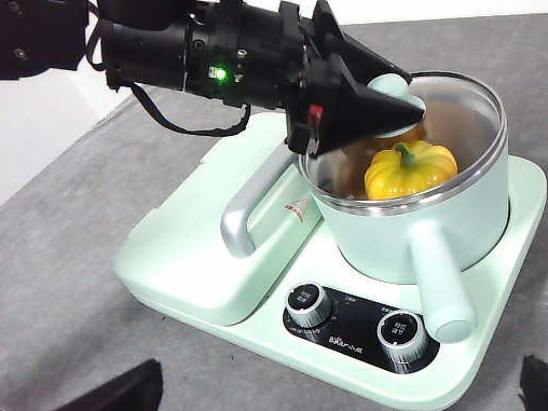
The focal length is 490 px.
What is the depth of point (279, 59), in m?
0.289
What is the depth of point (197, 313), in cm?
41.1
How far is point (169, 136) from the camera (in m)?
0.782
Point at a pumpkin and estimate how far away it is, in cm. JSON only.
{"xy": [405, 169], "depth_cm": 39.8}
